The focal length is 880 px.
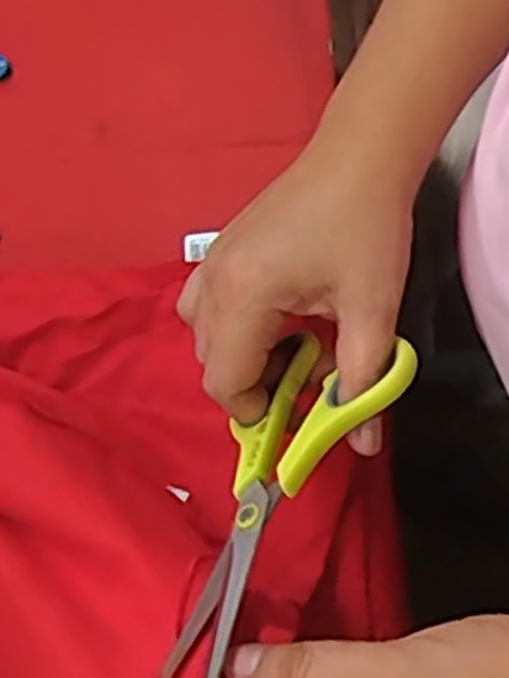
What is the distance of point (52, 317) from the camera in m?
0.509

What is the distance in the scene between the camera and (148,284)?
1.677 feet

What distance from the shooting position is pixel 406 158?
1.257 feet

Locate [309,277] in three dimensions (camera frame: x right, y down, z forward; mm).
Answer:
(24, -26, 372)

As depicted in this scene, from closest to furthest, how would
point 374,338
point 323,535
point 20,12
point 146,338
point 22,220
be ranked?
1. point 374,338
2. point 323,535
3. point 146,338
4. point 22,220
5. point 20,12

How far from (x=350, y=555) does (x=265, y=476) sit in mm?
114

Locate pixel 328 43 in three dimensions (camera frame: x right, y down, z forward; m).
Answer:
(0.054, -0.215, 0.630)

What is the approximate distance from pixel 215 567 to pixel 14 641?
0.172 m

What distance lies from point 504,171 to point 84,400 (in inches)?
10.36

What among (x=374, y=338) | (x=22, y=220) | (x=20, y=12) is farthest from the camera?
(x=20, y=12)

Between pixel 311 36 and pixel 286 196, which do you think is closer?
pixel 286 196

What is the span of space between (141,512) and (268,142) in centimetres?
28.5

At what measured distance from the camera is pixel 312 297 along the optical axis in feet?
1.242

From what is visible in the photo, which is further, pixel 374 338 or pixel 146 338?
pixel 146 338

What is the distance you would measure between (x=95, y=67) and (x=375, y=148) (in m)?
0.324

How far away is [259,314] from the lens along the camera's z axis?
37.3cm

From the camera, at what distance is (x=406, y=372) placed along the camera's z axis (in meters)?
0.368

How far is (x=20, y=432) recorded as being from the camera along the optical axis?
0.438 meters

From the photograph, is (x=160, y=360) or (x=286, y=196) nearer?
(x=286, y=196)

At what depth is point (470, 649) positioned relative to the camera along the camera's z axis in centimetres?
29.9

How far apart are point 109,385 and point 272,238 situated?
0.171 meters

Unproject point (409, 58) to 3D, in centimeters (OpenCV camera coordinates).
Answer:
(6.9, -12.5, 38.3)

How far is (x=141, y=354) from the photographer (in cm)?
51.0
